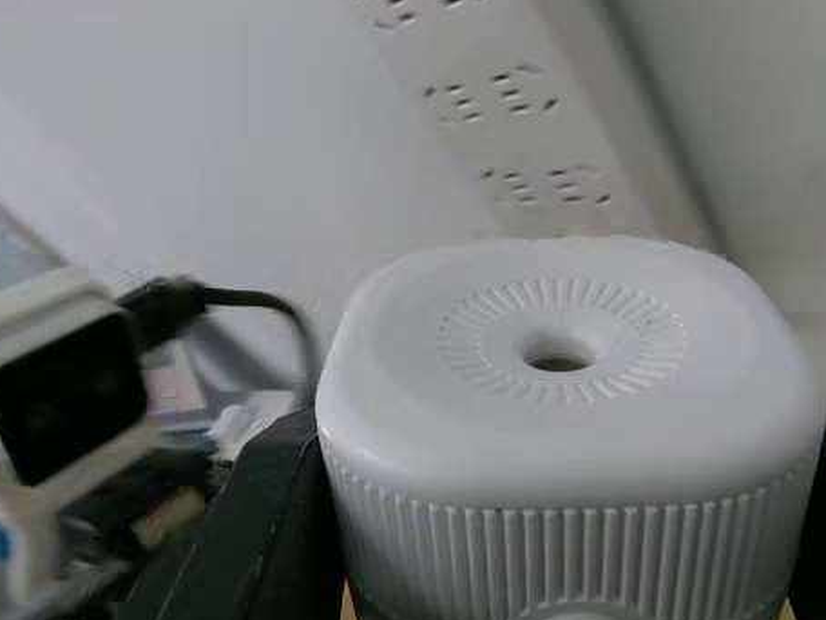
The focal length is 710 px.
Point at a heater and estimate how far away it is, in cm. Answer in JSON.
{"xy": [566, 450], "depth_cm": 6.6}
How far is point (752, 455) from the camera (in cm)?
6.7
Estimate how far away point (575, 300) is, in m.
0.096
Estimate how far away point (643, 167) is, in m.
0.240
